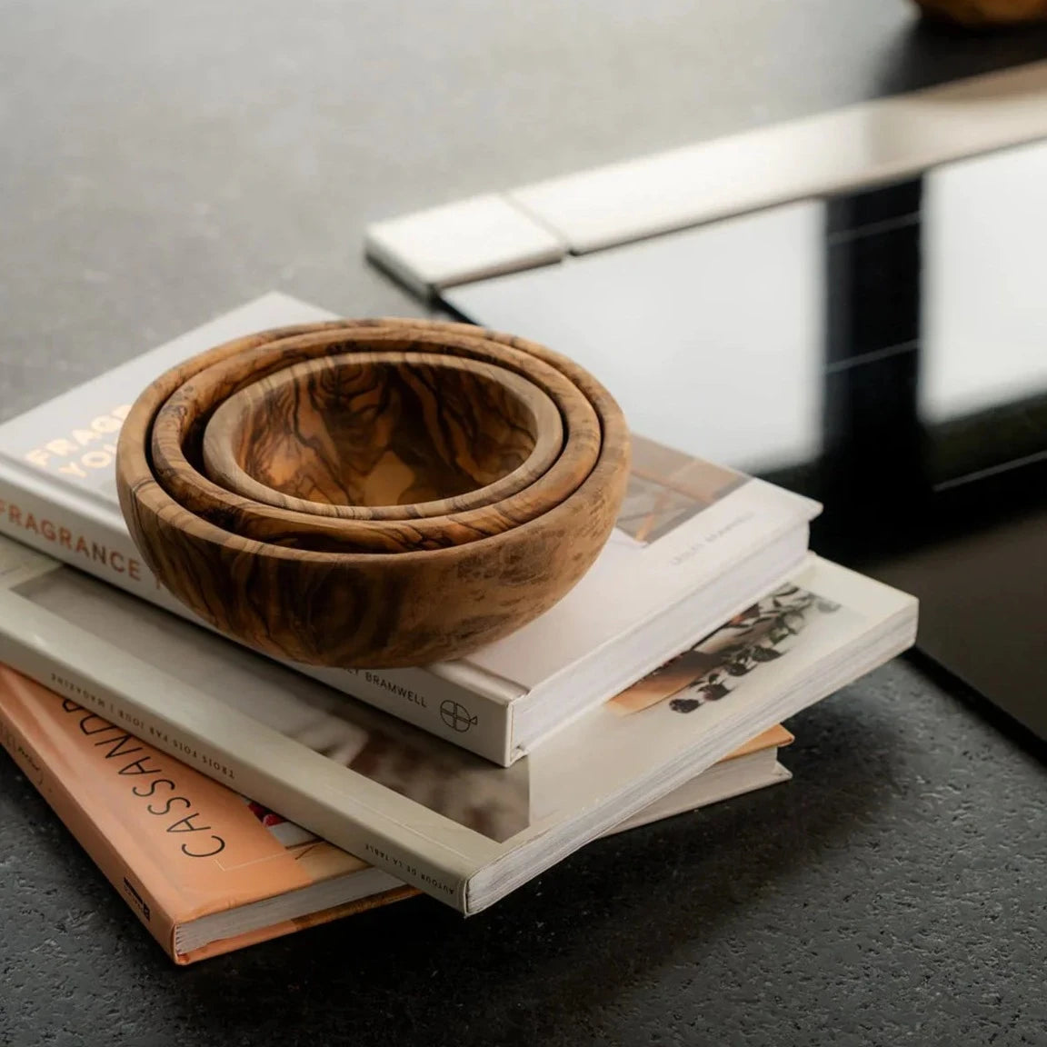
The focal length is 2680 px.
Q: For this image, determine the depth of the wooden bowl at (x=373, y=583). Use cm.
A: 80.7 cm
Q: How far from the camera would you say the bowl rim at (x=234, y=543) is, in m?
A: 0.811 m
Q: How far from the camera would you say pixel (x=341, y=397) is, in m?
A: 0.927 m
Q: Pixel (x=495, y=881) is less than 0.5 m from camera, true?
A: no
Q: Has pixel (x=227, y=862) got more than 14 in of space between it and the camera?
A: yes
